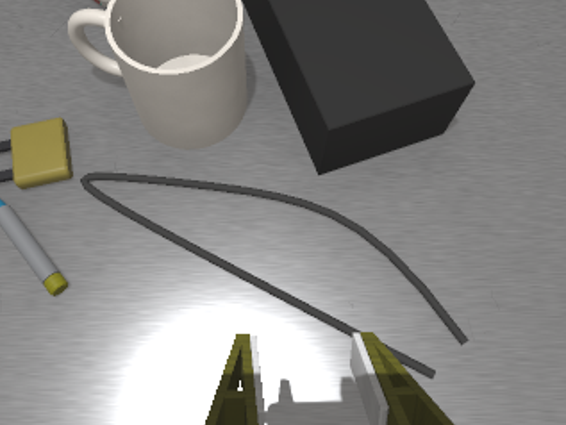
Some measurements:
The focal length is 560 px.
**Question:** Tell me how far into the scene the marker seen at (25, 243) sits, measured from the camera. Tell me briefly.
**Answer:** From the viewpoint of this photo, the marker seen at (25, 243) is 334 millimetres away.

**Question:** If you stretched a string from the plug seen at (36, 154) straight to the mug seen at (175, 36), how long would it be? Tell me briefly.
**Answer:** distance from the plug seen at (36, 154) to the mug seen at (175, 36) is roughly 122 millimetres

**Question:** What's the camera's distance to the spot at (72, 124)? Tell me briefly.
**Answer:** In camera coordinates, the spot at (72, 124) has a depth of 376 millimetres.

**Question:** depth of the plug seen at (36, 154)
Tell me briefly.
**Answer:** The z-distance from the camera to the plug seen at (36, 154) is 352 millimetres.

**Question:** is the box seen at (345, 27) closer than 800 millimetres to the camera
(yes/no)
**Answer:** yes

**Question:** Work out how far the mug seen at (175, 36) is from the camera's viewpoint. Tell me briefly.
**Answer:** The camera is separated from the mug seen at (175, 36) by 372 millimetres.

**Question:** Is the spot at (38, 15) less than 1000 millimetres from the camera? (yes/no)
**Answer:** yes

